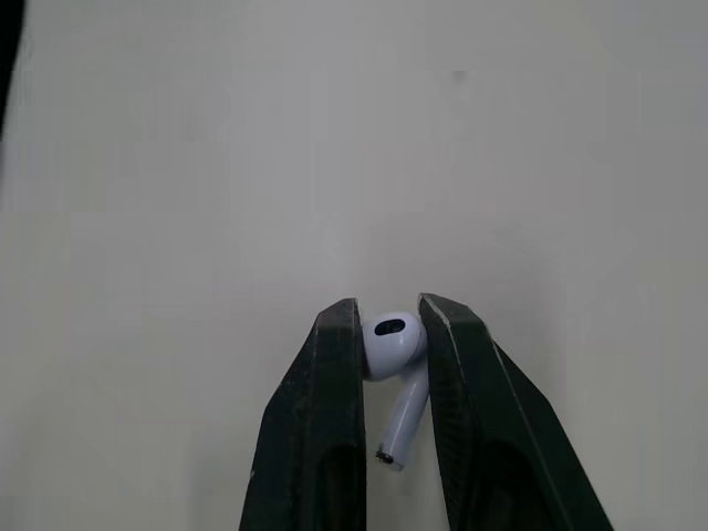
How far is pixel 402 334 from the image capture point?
8.7 centimetres

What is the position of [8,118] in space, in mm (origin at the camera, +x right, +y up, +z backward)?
(-111, 47, -136)

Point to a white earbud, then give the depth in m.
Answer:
[396,347], 0.086 m

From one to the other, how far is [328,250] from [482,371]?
2.45 inches

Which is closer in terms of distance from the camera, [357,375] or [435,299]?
[357,375]

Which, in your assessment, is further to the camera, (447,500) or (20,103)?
(20,103)

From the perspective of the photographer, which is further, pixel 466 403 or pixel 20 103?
pixel 20 103

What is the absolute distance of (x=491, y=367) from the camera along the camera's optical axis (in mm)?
69

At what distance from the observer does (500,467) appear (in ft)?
0.197

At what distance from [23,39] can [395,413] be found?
0.550ft

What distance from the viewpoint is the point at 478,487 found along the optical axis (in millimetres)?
63

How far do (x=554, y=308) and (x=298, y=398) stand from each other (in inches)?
3.06

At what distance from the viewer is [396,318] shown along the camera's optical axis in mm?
91

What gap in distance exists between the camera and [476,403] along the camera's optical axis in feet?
0.209

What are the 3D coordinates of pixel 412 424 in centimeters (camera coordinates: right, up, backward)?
(1.1, -3.2, -8.6)

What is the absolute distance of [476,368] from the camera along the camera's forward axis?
0.226ft

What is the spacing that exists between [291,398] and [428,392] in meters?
0.032

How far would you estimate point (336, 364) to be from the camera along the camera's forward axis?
0.233 feet
